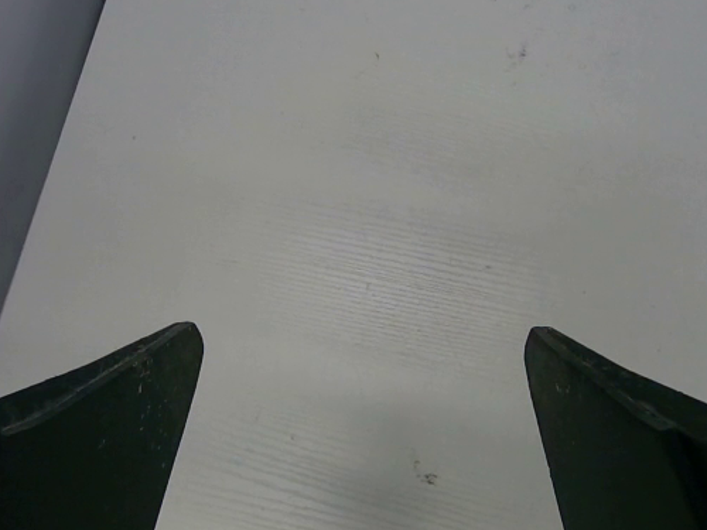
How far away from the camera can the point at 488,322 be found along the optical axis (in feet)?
1.08

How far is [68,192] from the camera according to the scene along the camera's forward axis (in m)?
0.37

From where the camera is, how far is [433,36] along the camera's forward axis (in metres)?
0.36

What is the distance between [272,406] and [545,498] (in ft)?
0.55

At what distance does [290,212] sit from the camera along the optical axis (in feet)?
1.15

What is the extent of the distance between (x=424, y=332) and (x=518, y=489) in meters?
0.10

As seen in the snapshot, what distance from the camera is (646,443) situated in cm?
8.0

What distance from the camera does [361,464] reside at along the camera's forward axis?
32.1cm

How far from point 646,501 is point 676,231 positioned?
11.68 inches

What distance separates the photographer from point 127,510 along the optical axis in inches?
4.35

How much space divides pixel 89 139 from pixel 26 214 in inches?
2.64

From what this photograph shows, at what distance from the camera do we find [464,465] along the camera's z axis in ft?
1.03

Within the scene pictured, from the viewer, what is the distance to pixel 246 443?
0.33 metres

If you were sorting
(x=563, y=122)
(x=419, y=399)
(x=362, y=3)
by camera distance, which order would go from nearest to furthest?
(x=419, y=399)
(x=563, y=122)
(x=362, y=3)

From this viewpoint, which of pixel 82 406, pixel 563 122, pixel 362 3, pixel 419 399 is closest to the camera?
pixel 82 406

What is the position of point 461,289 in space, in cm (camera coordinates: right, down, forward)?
(6.6, 1.5, 33.3)

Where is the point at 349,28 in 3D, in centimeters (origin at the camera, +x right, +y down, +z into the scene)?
(-0.2, -15.7, 36.9)

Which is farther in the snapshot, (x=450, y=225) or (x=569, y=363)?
(x=450, y=225)

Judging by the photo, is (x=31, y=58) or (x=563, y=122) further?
(x=31, y=58)

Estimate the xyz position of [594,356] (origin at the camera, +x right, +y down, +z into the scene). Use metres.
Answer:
(0.051, 0.019, 0.114)

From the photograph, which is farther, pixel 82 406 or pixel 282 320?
pixel 282 320

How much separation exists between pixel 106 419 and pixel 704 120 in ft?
1.24

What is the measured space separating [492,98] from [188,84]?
0.20 m
